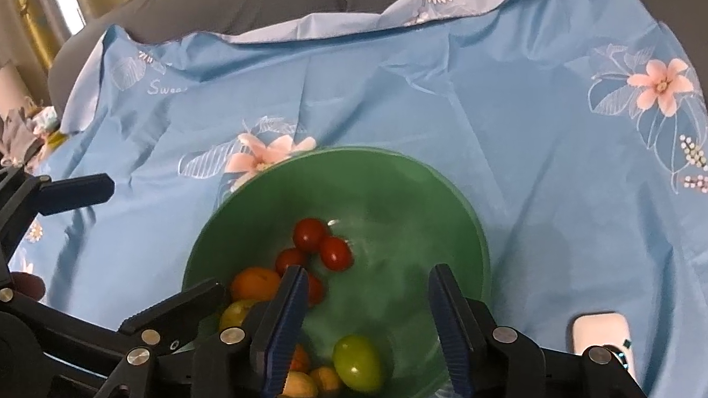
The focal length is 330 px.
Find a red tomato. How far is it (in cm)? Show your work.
Pixel: (335, 254)
Opposite edges: (327, 237), (342, 270)
Apparent size = √((342 − 327)² + (270 − 237)²) = 36 px
Real size ≈ 3.0 cm
Depth = focal length × real size ÷ apparent size = 330 × 3.0 ÷ 36 = 27.5 cm
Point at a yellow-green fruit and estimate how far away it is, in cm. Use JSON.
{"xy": [326, 379], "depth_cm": 19.3}
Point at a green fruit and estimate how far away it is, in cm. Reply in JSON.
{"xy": [356, 358], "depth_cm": 19.5}
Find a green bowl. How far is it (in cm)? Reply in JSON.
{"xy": [404, 220], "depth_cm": 26.9}
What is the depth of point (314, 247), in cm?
27.6
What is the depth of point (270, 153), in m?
0.364
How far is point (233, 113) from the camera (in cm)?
45.6
